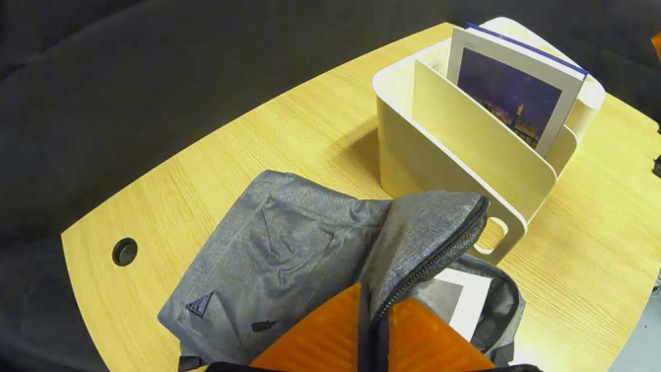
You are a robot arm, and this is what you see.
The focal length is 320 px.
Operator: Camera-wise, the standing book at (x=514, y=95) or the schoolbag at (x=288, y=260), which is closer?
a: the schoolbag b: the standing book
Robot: b
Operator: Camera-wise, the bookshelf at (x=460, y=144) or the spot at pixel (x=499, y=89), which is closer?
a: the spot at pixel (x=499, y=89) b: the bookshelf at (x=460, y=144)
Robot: a
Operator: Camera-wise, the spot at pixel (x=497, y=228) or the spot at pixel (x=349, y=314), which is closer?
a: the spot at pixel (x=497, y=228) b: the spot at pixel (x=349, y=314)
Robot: b
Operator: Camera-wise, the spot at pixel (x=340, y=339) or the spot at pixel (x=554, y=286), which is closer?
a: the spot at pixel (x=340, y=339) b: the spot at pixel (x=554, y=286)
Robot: a
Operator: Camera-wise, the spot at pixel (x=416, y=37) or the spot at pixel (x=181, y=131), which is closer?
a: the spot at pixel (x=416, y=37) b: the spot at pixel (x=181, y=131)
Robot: b
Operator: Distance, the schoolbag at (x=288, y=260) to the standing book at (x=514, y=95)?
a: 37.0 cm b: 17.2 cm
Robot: a
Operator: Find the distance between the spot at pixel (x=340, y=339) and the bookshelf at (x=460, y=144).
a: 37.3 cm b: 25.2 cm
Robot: a
